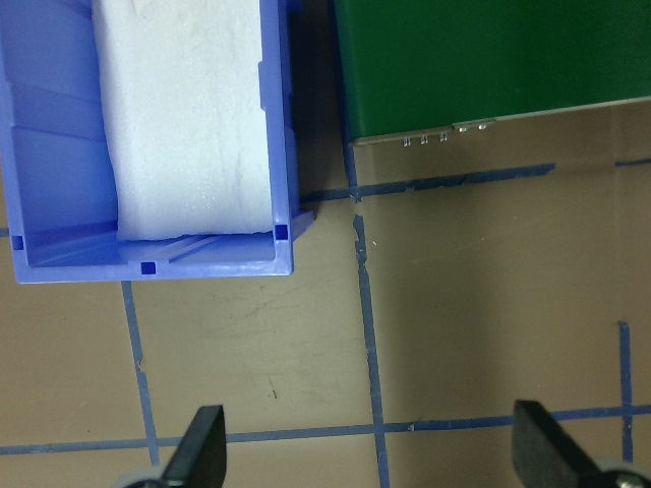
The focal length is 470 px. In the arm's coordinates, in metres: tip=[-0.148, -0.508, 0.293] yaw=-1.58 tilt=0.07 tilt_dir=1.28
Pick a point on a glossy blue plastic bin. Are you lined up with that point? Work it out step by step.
Glossy blue plastic bin: pixel (59, 183)
Where the gripper would land: (363, 276)
Offset right in the image ~ -0.232 m
Offset up in the image ~ 0.091 m
Image right, in the arm's axes = (cos(yaw), sin(yaw)) = (cos(-1.58), sin(-1.58)) = (-0.009, -1.000)
Image up, in the arm's axes = (-sin(yaw), cos(yaw)) = (1.000, -0.009)
Move = offset right * image right + offset up * image up = -0.232 * (-0.009, -1.000) + 0.091 * (1.000, -0.009) = (0.093, 0.231) m
New position = tip + move = (-0.148, -0.508) + (0.093, 0.231) = (-0.055, -0.277) m
Distance to move = sqrt(0.093**2 + 0.231**2) = 0.249 m
Lined up (within 0.02 m)? 0.249 >= 0.02, so no
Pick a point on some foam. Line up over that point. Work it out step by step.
Foam: pixel (186, 122)
Where the gripper would land: (363, 276)
Offset right in the image ~ -0.151 m
Offset up in the image ~ 0.144 m
Image right, in the arm's axes = (cos(yaw), sin(yaw)) = (cos(-1.58), sin(-1.58)) = (-0.009, -1.000)
Image up, in the arm's axes = (-sin(yaw), cos(yaw)) = (1.000, -0.009)
Move = offset right * image right + offset up * image up = -0.151 * (-0.009, -1.000) + 0.144 * (1.000, -0.009) = (0.145, 0.150) m
New position = tip + move = (-0.148, -0.508) + (0.145, 0.150) = (-0.003, -0.358) m
Distance to move = sqrt(0.145**2 + 0.150**2) = 0.209 m
Lined up before moving (within 0.02 m)? 0.209 >= 0.02, so no
